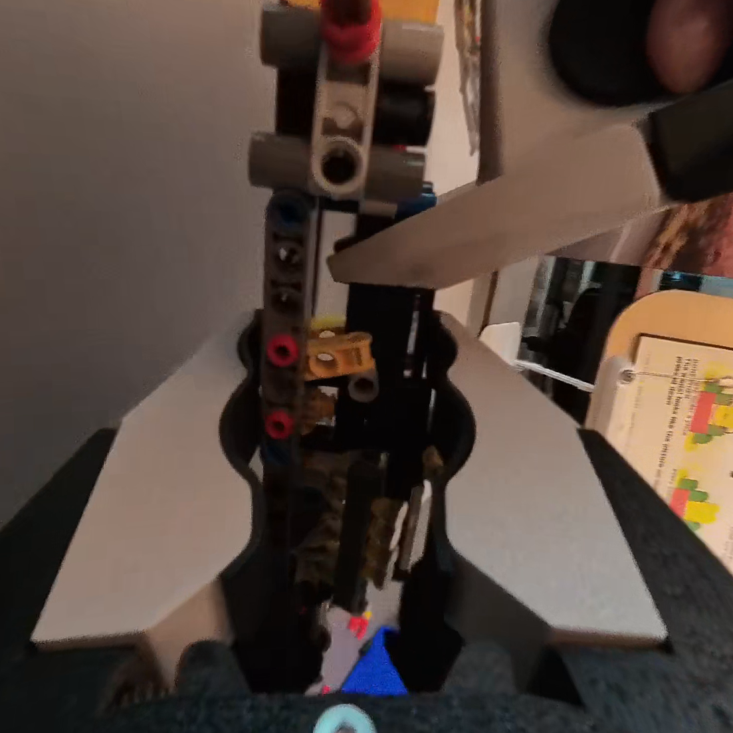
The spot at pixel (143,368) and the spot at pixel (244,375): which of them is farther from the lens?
the spot at pixel (143,368)
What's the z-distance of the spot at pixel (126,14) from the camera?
6.2 inches
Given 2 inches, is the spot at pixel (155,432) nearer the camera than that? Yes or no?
no
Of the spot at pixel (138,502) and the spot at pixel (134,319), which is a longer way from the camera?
the spot at pixel (134,319)
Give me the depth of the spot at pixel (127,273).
6.9 inches
